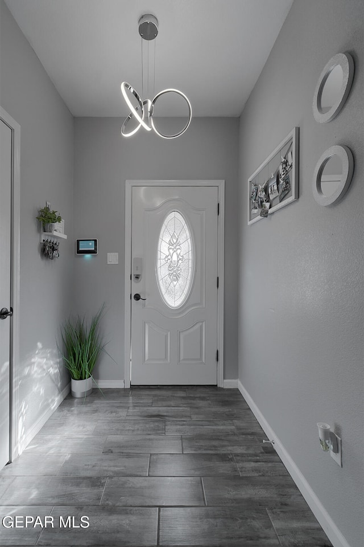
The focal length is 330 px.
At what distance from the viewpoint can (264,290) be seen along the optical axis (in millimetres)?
2443

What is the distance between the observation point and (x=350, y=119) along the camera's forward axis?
1.30 m

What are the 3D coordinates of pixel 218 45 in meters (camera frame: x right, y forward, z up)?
(0.26, 2.29, 1.60)

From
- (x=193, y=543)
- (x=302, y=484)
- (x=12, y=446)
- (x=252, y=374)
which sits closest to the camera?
(x=193, y=543)

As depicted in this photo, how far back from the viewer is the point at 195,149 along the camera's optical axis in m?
3.35

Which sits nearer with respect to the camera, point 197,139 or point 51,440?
point 51,440

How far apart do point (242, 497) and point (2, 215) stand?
2.05 m

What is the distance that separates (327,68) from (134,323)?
8.61 ft

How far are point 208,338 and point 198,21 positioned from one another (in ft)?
8.57

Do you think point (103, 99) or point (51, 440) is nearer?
point (51, 440)

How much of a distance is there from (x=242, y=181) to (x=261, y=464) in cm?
240

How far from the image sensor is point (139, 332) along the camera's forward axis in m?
3.35

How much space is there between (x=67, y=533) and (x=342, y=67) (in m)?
2.32

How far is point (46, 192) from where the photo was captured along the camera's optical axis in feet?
8.55

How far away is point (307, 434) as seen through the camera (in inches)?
65.7

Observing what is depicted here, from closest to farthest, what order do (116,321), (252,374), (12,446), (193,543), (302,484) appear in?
(193,543)
(302,484)
(12,446)
(252,374)
(116,321)

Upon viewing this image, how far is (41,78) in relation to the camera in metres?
2.50

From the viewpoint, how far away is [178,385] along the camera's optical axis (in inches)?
132

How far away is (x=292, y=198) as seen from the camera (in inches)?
73.4

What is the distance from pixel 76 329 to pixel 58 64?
2280 millimetres

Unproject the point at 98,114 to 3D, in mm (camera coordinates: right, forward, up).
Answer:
(-844, 3291, 1594)

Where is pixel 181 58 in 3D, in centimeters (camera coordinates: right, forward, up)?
(-1, 244, 160)
